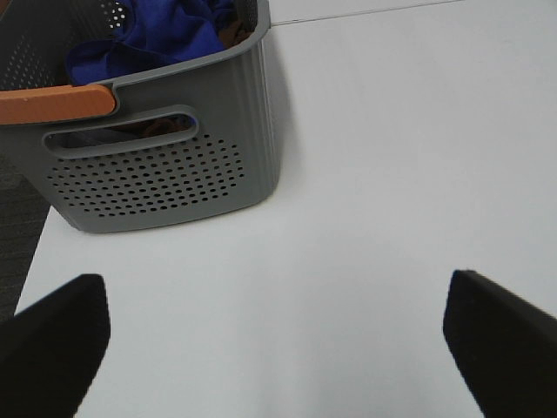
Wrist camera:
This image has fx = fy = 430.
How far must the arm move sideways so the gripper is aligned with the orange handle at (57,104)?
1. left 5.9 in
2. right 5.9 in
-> 1
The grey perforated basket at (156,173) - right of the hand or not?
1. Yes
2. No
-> 2
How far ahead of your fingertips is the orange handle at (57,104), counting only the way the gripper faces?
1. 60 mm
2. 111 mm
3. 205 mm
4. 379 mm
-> 3
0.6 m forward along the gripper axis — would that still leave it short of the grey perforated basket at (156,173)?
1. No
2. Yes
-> 1
